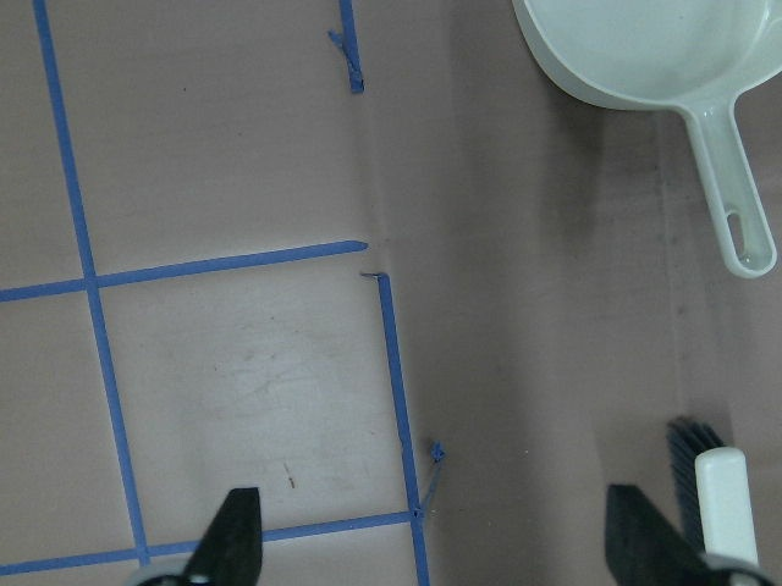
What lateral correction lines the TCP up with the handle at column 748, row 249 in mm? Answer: From here, 228 mm to the right.
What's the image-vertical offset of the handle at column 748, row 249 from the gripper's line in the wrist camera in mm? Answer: A correction of 63 mm up.
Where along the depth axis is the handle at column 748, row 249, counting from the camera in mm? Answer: Roughly 387 mm from the viewpoint.
